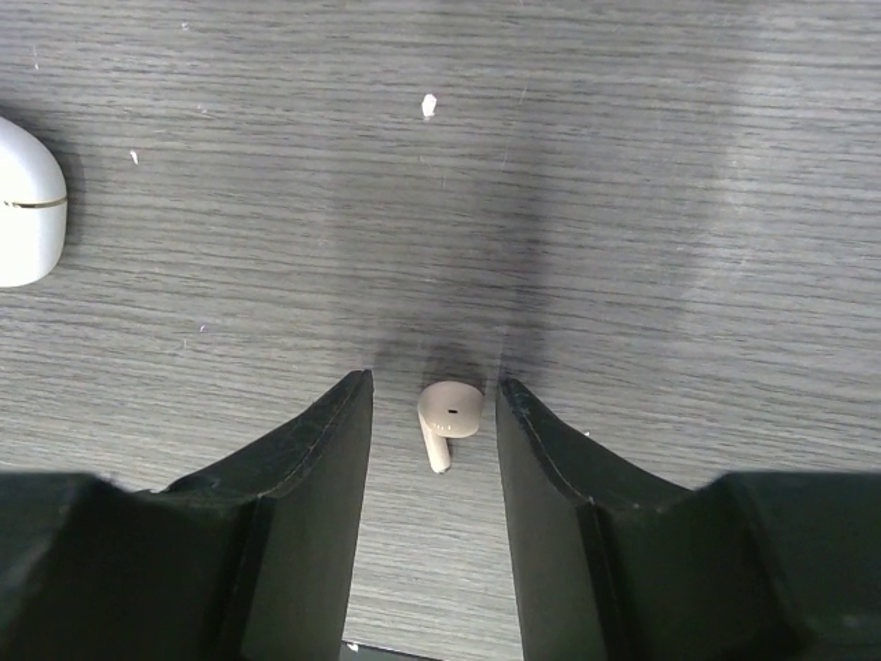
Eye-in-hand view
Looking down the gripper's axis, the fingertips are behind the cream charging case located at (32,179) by 3.0cm.
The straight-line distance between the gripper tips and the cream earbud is 0.6cm.
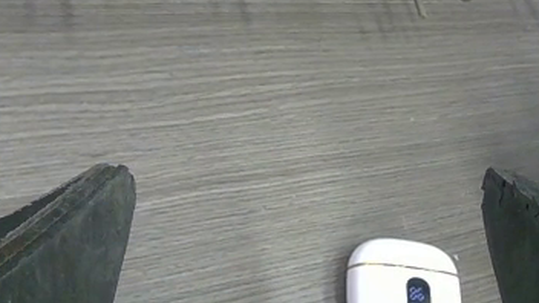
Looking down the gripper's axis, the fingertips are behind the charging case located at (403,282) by 2.5cm.
